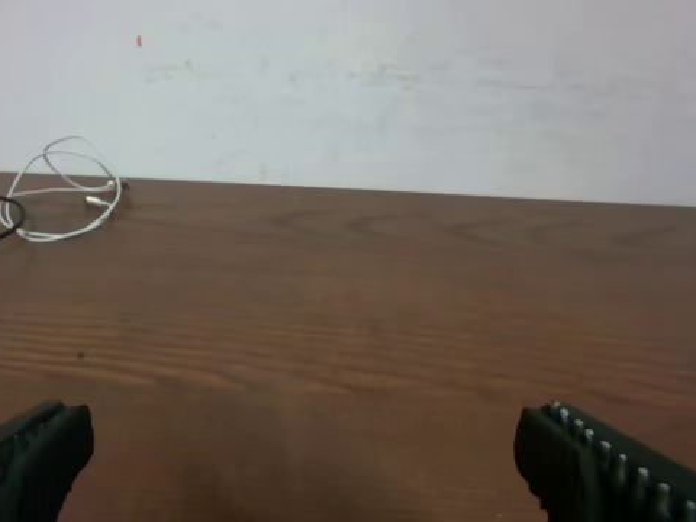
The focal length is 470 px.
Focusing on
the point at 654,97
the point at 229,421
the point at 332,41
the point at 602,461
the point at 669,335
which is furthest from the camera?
the point at 654,97

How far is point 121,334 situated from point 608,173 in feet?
1.97

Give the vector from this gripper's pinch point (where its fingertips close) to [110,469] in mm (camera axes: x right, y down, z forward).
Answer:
(-123, 82, 155)

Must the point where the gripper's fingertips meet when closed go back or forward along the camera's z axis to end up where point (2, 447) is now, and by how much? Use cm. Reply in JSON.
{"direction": "back", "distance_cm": 2.6}

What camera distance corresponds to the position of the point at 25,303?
0.36 m

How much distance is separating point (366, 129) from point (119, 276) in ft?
1.10

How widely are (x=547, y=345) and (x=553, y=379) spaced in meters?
0.04

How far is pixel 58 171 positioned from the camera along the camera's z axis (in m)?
0.58

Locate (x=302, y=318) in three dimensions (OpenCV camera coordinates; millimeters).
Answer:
(-38, 46, 381)

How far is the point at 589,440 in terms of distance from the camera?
8.4 cm

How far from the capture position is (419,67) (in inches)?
21.55

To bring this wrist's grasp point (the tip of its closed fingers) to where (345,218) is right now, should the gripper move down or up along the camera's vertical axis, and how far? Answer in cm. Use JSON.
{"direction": "up", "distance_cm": 8.3}

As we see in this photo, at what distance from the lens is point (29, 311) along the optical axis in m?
0.35

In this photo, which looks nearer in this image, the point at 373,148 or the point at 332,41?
the point at 332,41

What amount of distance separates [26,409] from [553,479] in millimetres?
306

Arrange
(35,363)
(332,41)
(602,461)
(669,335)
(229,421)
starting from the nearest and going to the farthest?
(602,461) < (229,421) < (35,363) < (669,335) < (332,41)

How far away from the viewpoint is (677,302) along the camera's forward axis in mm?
455

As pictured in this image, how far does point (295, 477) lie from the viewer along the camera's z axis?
260 mm

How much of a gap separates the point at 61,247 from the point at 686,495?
49.6cm

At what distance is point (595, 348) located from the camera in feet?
1.26

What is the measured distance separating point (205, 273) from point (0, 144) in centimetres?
38.1

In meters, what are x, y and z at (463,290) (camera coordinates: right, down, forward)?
(0.103, 0.027, 0.437)

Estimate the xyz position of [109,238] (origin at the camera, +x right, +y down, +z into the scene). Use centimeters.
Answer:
(-24.3, -2.3, 45.9)

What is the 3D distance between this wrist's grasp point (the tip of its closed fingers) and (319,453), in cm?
19.8

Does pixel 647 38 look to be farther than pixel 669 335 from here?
Yes

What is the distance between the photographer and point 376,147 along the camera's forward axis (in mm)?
592

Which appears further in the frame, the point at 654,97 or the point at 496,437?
the point at 654,97
